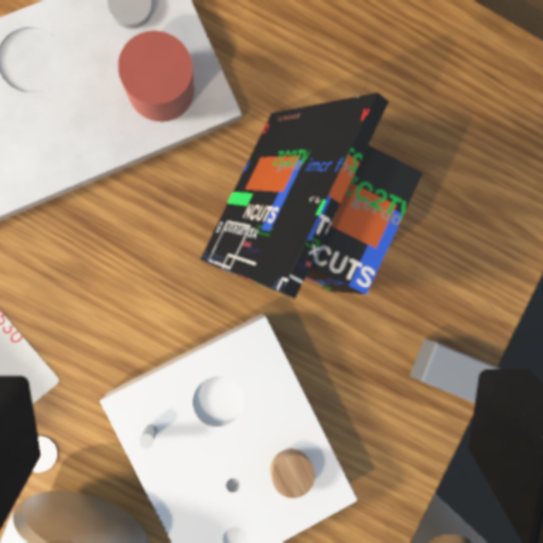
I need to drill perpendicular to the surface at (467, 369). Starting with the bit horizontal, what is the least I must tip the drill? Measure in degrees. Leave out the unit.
90
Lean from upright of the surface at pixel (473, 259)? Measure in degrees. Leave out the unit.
90
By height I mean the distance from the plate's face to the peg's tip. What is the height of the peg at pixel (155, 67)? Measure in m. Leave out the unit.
0.038
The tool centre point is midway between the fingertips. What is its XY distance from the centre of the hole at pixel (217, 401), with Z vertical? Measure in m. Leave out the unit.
0.053
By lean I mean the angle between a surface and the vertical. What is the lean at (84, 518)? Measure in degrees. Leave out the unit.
0
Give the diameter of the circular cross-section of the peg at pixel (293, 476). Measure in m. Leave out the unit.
0.027
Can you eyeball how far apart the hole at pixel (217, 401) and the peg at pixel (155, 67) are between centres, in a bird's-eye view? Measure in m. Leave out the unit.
0.212
